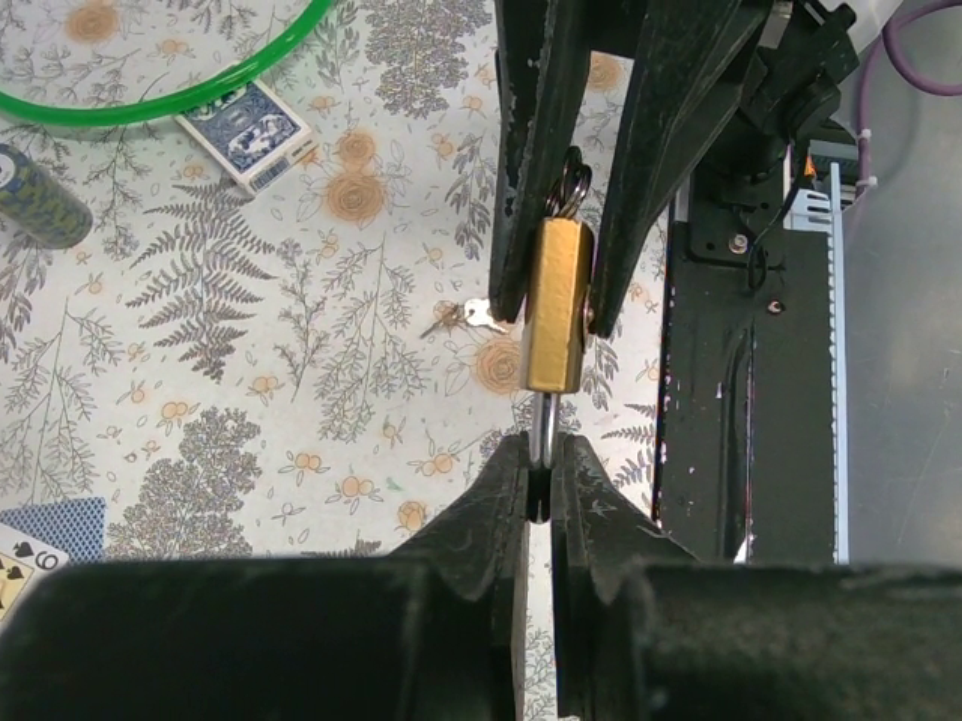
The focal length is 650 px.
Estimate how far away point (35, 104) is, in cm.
46.3
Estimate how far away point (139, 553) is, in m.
0.399
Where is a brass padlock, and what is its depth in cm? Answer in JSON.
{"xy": [553, 344], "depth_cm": 11.4}
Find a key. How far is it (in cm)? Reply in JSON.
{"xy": [474, 319], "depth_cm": 45.5}
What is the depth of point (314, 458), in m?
0.422
